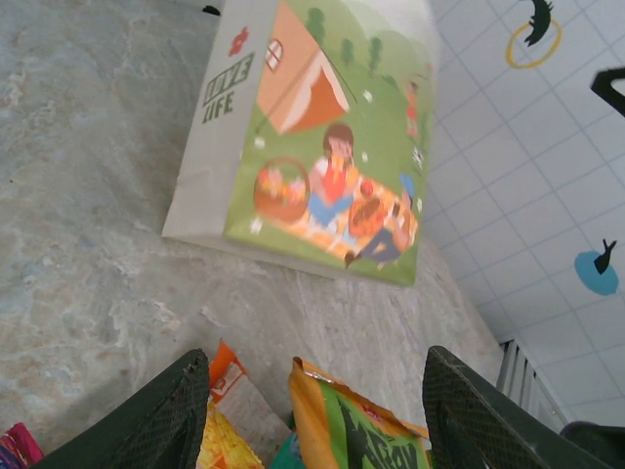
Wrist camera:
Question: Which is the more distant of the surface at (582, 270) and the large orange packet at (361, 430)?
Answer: surface at (582, 270)

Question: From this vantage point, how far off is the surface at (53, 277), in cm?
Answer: 24.9

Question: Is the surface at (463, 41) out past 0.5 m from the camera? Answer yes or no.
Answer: Yes.

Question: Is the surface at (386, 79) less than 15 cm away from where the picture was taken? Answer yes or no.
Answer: No.

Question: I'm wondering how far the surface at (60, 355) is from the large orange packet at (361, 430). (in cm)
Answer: 19.2

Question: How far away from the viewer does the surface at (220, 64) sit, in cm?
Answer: 30.5

